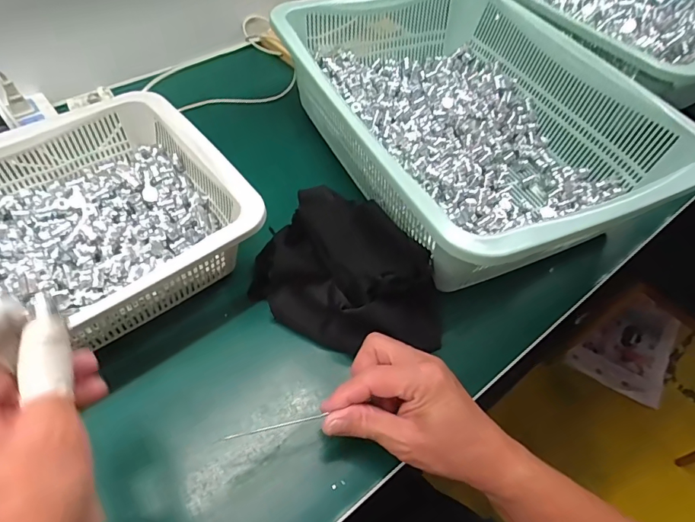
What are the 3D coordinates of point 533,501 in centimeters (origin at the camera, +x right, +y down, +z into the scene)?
(12.7, 16.5, 30.4)

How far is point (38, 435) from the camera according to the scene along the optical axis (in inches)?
7.58

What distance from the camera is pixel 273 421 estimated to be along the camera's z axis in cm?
36.0

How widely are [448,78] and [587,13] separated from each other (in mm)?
212

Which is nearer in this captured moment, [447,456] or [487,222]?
[447,456]

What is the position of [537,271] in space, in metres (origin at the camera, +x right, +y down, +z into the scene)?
(0.213, 0.013, 0.517)

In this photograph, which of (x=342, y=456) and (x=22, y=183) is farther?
(x=22, y=183)

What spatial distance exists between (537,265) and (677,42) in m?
0.39

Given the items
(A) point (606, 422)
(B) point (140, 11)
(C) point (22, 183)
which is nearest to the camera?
(C) point (22, 183)

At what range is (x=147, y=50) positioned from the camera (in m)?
0.78

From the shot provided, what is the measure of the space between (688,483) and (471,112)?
1295 mm

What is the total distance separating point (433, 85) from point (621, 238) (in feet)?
1.06

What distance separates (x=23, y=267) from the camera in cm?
36.6

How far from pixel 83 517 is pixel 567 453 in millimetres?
1497

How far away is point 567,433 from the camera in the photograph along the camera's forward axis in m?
1.36

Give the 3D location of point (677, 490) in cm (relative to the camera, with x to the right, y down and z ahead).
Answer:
(94.0, 65.7, 128.7)

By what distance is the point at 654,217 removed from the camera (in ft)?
1.75

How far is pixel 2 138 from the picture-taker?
1.490 ft

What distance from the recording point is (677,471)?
4.108 feet

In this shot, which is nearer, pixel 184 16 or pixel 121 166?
pixel 121 166

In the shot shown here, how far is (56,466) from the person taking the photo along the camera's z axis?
0.19 metres

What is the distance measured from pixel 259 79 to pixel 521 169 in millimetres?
441

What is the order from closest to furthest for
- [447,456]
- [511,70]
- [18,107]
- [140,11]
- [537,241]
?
[447,456], [537,241], [18,107], [511,70], [140,11]
